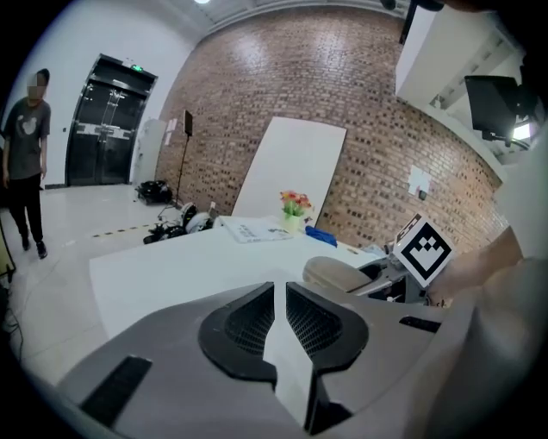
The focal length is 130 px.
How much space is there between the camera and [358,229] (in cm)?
126.7

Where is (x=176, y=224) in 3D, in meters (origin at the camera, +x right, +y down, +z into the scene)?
(-1.418, 0.076, 1.649)

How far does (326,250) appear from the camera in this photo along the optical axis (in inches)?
20.47

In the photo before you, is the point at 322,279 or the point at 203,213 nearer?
the point at 322,279

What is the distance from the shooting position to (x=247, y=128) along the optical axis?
1.567m

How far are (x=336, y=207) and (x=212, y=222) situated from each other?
1.425 meters

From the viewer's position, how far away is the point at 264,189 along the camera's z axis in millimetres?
1339

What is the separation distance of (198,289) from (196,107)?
319.6 cm

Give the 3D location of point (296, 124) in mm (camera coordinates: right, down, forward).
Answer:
(250, -1066, 1261)

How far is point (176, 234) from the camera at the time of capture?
1.448m

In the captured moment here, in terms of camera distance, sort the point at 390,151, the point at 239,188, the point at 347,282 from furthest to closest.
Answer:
the point at 239,188, the point at 390,151, the point at 347,282

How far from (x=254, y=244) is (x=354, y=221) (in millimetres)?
1278

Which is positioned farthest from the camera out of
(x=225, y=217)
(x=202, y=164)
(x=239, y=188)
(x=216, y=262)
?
(x=202, y=164)

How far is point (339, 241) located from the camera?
4.447 ft

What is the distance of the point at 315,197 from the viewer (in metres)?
1.178

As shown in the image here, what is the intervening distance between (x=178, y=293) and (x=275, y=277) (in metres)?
0.191

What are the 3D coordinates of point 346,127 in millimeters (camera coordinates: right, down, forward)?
(794, -1019, 1140)

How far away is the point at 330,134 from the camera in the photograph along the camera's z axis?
45.23 inches

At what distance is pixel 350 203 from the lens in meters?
1.265

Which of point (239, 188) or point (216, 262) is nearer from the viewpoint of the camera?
point (216, 262)

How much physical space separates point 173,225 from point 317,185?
79.98 inches

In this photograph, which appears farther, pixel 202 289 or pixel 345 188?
pixel 345 188

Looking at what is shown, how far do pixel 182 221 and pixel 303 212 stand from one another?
1727 mm
